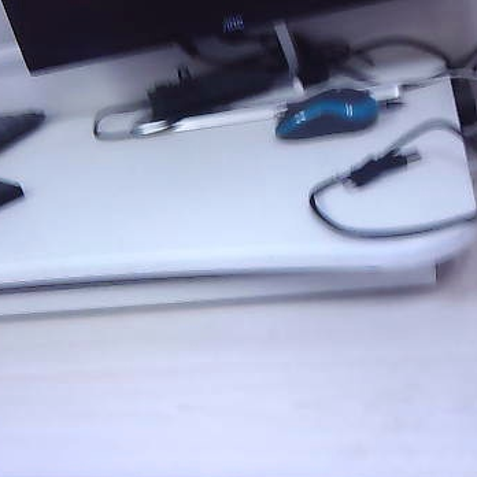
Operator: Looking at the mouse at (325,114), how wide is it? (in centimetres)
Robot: 4 centimetres.
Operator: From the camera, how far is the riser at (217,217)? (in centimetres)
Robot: 47 centimetres.
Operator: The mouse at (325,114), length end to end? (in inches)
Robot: 4 inches.
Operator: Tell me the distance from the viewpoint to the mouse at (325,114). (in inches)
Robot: 22 inches.
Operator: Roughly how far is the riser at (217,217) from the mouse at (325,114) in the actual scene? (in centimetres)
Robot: 16 centimetres.
